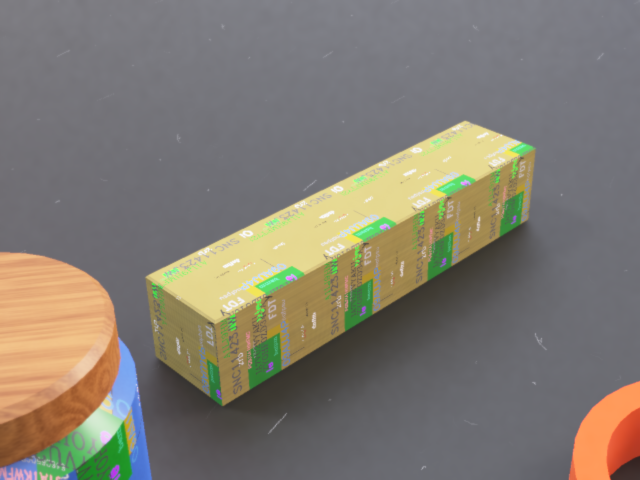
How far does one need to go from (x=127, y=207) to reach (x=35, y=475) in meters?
0.29

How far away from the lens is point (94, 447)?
0.720 ft

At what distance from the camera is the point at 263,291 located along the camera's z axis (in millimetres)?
362

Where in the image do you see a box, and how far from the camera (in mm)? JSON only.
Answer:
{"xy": [335, 258], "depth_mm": 381}

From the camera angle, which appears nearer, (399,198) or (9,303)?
(9,303)

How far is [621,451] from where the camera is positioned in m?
0.33

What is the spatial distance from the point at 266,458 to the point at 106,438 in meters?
0.13

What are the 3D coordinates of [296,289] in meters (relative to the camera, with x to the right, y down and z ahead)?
(-0.009, 0.018, 0.371)

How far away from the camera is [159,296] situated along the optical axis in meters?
0.37

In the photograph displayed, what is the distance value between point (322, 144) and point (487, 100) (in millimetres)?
111

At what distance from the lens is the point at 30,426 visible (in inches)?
8.09

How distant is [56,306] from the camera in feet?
0.76

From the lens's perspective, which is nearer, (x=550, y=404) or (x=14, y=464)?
(x=14, y=464)

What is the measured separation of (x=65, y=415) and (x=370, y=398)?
6.92 inches

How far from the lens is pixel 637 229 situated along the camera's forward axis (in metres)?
0.47

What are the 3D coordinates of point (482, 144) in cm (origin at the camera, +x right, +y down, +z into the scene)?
(7.4, -4.3, 45.7)

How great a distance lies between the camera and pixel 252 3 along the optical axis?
744mm

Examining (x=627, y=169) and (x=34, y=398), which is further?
(x=627, y=169)
